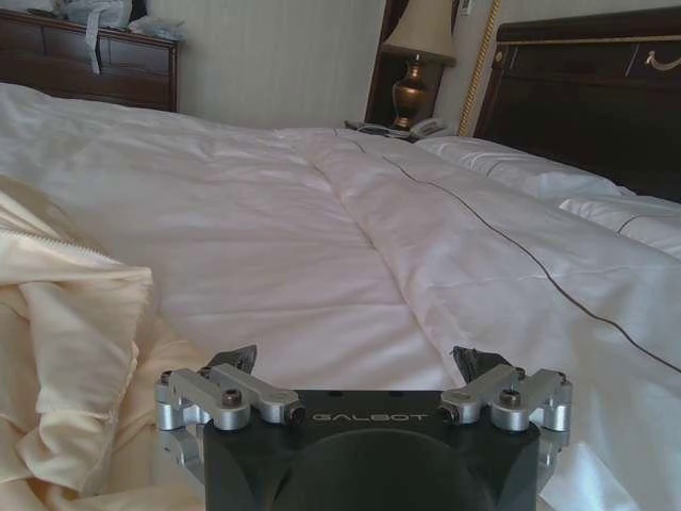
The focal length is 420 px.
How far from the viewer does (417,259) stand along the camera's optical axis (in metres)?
0.54

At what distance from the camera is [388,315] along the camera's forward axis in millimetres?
474

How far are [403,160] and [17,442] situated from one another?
3.405 feet

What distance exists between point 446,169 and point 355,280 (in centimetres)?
58.3

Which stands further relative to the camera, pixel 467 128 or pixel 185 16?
pixel 185 16

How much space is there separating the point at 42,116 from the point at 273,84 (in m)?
2.57

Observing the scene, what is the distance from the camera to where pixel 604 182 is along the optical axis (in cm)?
136.7

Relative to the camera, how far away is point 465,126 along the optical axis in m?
2.30

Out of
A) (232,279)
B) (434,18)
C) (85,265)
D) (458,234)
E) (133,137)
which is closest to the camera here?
(85,265)

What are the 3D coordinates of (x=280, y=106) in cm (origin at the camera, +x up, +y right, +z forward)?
(129.2, -47.1, 354.0)

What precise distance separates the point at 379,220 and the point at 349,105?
3.29 m

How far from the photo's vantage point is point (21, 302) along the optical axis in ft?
1.21

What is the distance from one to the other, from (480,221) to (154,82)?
2.80m

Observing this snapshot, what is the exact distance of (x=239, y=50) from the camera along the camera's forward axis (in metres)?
3.27

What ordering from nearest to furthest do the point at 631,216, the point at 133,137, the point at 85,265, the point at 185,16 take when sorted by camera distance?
the point at 85,265 < the point at 631,216 < the point at 133,137 < the point at 185,16

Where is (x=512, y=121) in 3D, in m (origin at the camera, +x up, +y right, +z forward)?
(0.626, 0.809, 1.896)

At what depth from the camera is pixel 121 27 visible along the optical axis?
2666mm

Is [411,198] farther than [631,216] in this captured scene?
No

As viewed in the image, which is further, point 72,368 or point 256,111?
point 256,111

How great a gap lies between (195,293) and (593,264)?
517 millimetres

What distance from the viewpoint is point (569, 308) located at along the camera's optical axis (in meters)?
0.48

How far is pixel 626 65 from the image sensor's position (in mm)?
1378

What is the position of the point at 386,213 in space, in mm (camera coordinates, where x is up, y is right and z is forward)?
(75, 85, 698)
